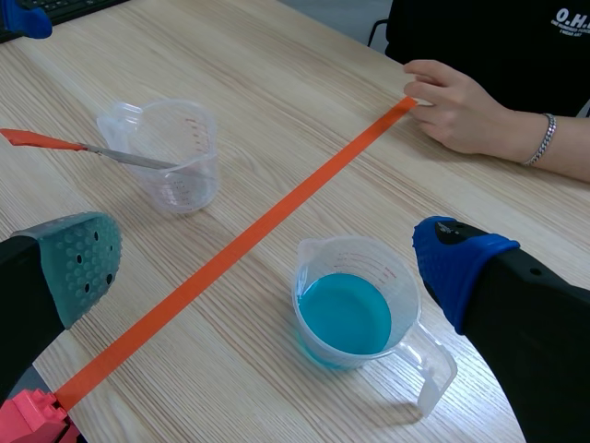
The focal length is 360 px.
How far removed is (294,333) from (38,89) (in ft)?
1.558

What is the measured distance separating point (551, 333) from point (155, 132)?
0.380m

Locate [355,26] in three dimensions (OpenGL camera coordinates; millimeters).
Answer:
(122, 425, -790)

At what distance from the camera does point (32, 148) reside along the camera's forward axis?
426mm

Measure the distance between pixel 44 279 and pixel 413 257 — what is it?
0.344m

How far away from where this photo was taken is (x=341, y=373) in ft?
1.013

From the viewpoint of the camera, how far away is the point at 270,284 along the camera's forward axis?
35.0cm

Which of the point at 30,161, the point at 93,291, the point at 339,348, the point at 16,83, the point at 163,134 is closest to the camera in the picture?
the point at 93,291

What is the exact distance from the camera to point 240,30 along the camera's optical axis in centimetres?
59.0

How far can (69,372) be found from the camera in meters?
0.296

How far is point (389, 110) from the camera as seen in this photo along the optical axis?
50.4 cm

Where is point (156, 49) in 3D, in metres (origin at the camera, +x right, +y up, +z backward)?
(-0.221, 0.261, -0.550)

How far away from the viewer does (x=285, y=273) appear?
35.8 centimetres

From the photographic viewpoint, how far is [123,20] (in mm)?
587

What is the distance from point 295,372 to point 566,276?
0.980 ft

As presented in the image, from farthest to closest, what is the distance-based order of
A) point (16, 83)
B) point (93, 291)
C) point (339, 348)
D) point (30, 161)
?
point (16, 83) > point (30, 161) > point (339, 348) > point (93, 291)

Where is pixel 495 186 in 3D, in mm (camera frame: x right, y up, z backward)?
(237, 39, -435)

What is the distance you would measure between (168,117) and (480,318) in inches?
13.99

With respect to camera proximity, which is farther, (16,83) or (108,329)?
(16,83)

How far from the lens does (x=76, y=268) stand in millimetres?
93

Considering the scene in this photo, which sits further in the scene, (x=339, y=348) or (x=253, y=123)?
(x=253, y=123)

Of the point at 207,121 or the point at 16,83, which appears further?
the point at 16,83

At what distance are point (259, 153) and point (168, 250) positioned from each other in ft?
0.527
